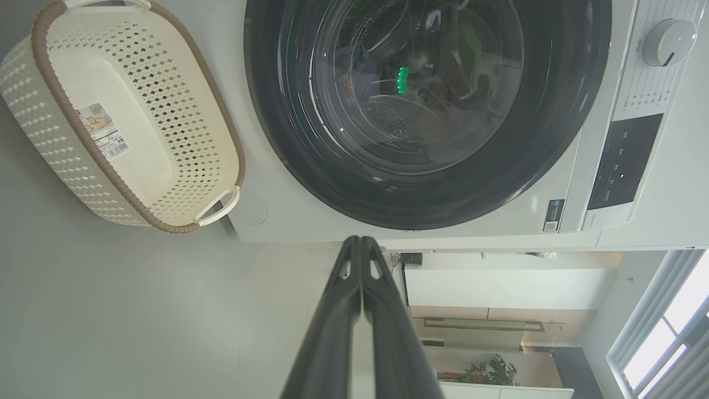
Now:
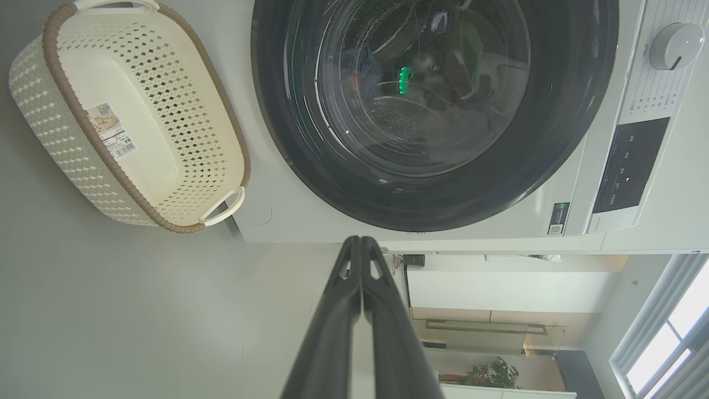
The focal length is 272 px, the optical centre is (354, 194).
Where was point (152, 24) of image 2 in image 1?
[143, 22]
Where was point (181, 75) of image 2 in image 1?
[174, 74]
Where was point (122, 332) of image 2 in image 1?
[116, 334]
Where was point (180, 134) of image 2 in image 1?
[174, 134]
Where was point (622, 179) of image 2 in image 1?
[617, 175]
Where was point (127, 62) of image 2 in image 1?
[119, 61]
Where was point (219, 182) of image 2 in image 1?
[213, 181]
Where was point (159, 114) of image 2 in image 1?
[152, 113]
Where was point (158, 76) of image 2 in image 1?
[151, 75]
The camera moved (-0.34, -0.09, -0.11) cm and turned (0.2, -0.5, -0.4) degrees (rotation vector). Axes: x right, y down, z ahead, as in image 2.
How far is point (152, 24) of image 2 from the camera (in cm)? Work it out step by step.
Match in image 1: (143, 22)
Lens distortion: too large to triangulate
Estimated depth ≈ 34.8 cm
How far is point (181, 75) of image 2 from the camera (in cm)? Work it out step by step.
Match in image 1: (174, 74)
Lens distortion: small
With the camera's turn undone = (174, 74) rotated by (-0.2, 0.5, 0.4) degrees = (178, 75)
Shift in x = 178 - 181 = -3 px, too small to triangulate
Estimated depth ≈ 41.4 cm
